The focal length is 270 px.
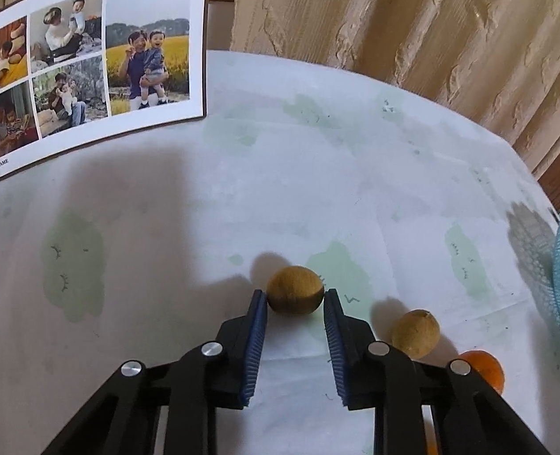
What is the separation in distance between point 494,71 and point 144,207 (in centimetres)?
85.0

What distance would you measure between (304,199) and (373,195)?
0.189 feet

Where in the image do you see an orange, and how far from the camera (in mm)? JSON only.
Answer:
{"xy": [486, 367], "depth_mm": 96}

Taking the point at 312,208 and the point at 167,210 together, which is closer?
the point at 167,210

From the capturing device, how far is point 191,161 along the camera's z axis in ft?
0.595

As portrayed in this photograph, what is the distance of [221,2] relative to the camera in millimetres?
400

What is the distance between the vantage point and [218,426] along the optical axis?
0.306ft

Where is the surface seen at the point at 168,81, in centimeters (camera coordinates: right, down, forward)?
(-8.9, -11.5, 18.0)

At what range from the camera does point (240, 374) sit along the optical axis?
0.071 metres

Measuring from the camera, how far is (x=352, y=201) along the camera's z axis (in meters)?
0.189

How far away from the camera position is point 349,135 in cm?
24.1

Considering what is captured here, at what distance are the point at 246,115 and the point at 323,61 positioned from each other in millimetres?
306

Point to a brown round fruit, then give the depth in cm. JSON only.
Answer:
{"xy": [295, 290], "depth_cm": 12.0}

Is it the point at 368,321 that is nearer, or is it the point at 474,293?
the point at 368,321

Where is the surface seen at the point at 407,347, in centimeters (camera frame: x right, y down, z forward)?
(6.4, 6.1, 11.7)

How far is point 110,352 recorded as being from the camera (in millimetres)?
100

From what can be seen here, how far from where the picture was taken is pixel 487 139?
35.9 centimetres

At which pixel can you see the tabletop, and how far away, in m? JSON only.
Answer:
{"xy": [254, 202], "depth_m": 0.171}

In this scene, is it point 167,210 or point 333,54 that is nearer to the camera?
point 167,210

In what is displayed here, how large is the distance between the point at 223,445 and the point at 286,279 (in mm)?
84
